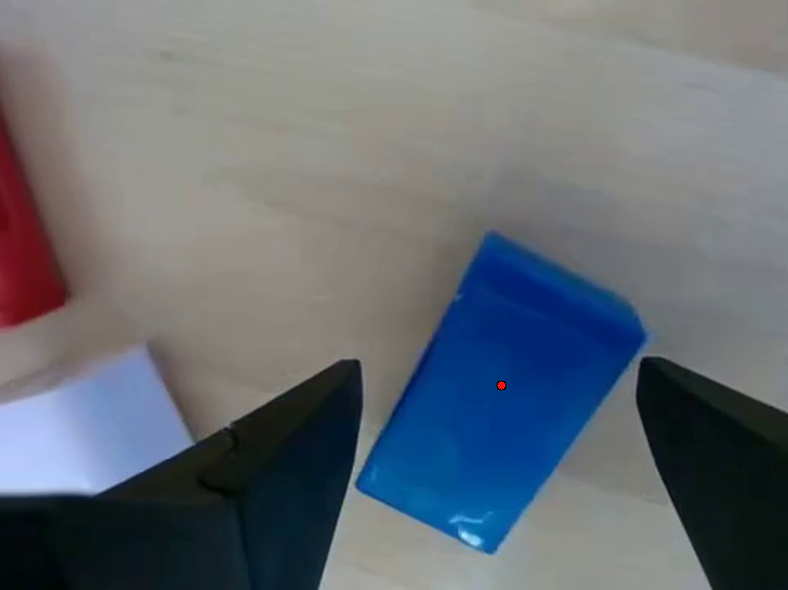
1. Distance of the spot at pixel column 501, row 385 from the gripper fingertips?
0.4 cm.
